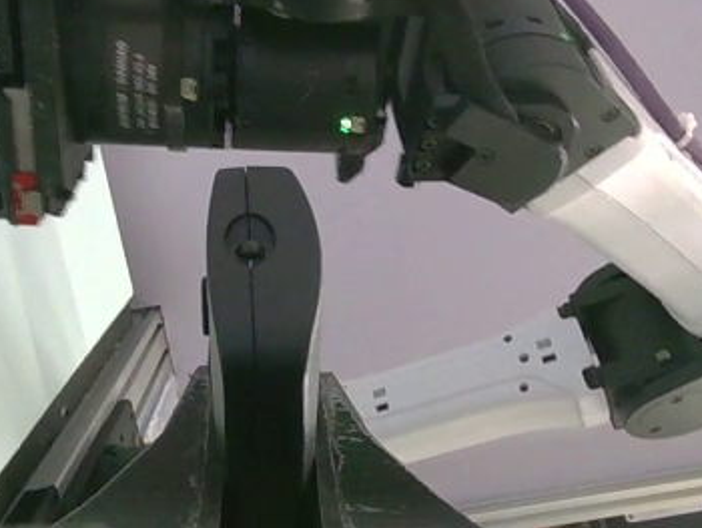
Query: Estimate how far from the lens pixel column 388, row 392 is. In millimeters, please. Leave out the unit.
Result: 494
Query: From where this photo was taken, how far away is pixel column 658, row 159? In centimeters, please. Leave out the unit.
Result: 32
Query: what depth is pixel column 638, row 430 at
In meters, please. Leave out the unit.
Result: 0.46
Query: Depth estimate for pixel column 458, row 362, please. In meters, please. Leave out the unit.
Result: 0.49
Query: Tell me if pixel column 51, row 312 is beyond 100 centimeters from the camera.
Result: No.
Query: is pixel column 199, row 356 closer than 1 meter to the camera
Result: Yes.
